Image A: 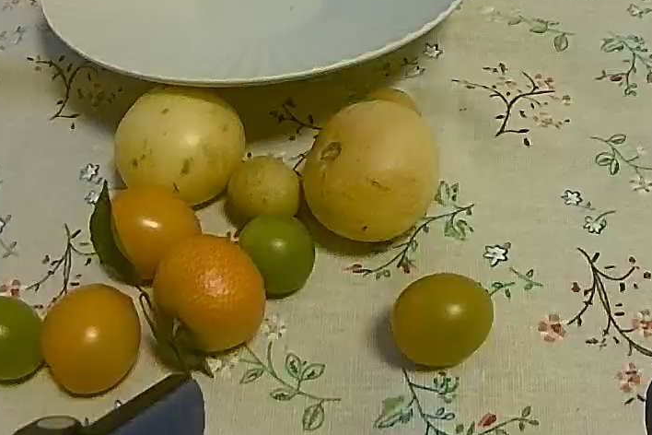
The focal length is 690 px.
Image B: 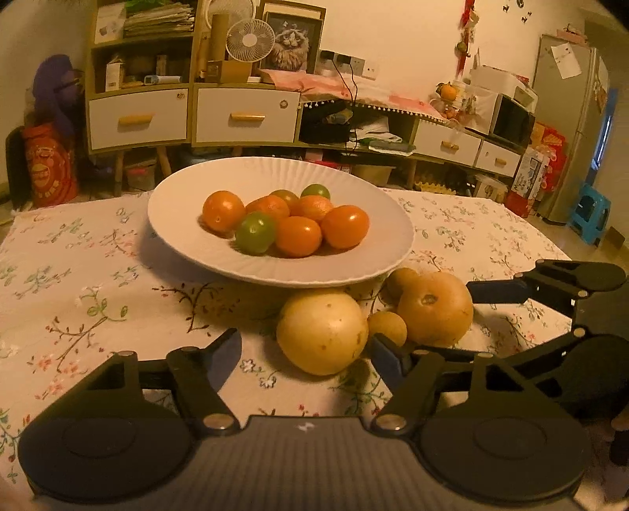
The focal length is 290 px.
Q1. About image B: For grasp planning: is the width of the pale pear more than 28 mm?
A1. Yes.

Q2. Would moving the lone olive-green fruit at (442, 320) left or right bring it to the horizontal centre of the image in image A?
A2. Left.

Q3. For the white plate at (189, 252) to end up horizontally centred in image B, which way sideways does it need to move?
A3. Right.

